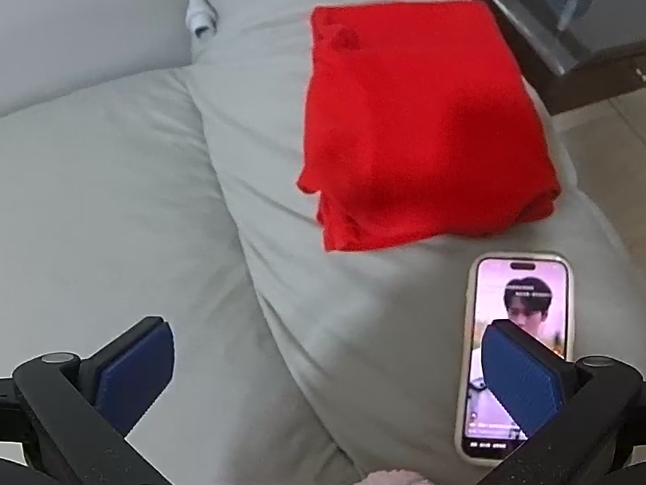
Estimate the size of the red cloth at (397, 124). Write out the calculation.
Actual size ~ 19.5 cm
Edges: (304, 131), (537, 115)
Apparent size = sqrt((537 - 304)**2 + (131 - 115)**2) = 234 px
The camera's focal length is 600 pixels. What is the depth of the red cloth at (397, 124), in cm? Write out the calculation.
Depth = focal length * actual size / apparent size = 600 * 19.5 / 234 = 50.0 cm
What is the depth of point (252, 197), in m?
0.55
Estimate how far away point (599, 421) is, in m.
0.08
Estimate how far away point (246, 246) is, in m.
0.54
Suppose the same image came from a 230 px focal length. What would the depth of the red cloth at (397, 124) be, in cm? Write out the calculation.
Depth = focal length * actual size / apparent size = 230 * 19.5 / 234 = 19.2 cm
